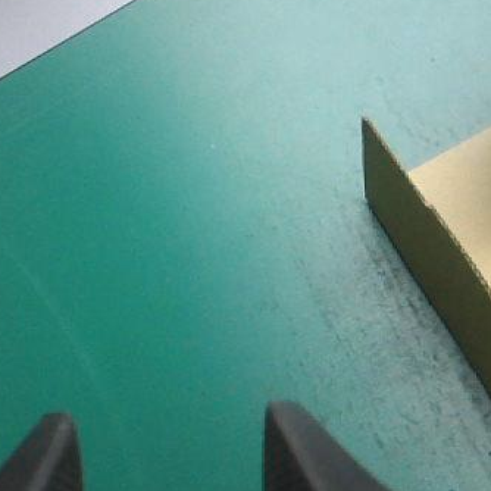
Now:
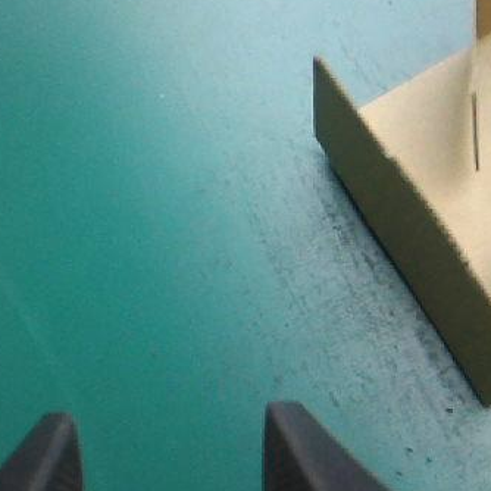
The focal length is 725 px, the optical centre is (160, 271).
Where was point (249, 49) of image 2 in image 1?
[297, 102]
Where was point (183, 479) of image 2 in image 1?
out of view
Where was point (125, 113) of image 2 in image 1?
[178, 161]
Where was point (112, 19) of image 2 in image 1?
[167, 73]
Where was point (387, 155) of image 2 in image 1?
[431, 205]
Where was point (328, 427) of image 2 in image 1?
[372, 466]
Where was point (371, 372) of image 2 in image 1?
[415, 414]
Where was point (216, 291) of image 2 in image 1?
[263, 331]
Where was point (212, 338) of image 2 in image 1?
[258, 377]
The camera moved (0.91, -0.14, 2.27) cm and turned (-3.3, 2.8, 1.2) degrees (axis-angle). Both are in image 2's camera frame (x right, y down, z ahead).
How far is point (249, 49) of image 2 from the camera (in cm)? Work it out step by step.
Match in image 1: (297, 102)
Lens distortion: small
With the camera's turn undone = (297, 102) rotated by (3.3, -2.8, -1.2) degrees = (258, 56)
Shift in x = 258 - 249 = 9 px, too small to triangulate
Depth ≈ 48.4 cm
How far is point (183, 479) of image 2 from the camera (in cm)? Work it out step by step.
Match in image 1: out of view, so can't triangulate
Depth ≈ 42.2 cm
